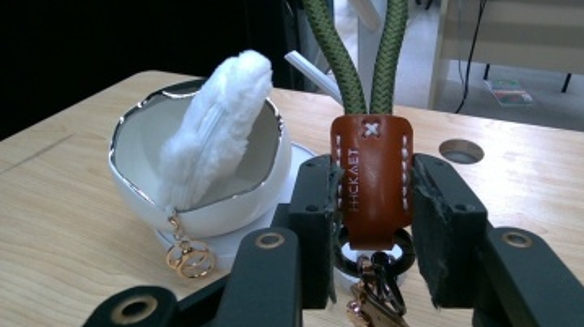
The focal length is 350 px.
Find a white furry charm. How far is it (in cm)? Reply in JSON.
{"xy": [202, 153], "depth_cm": 21.3}
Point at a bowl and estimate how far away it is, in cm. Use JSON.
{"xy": [238, 199], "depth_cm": 24.7}
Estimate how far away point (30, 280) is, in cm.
28.0
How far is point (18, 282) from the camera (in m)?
0.279
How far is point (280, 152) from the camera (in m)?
0.267
